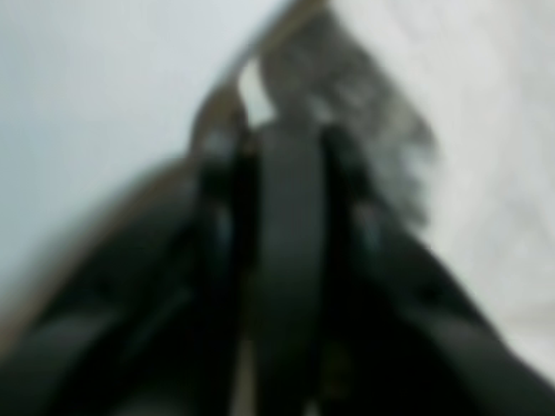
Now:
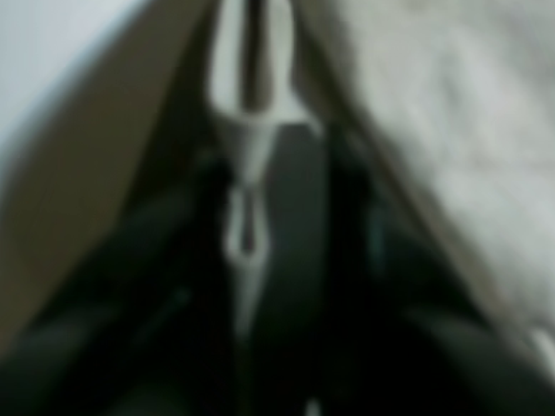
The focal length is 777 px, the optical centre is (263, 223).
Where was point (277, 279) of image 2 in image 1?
moved
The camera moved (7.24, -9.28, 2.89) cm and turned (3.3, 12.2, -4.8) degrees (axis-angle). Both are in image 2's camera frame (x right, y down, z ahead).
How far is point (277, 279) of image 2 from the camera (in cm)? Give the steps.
Match in image 1: it moved, so can't triangulate
Estimated depth ≈ 9.7 cm
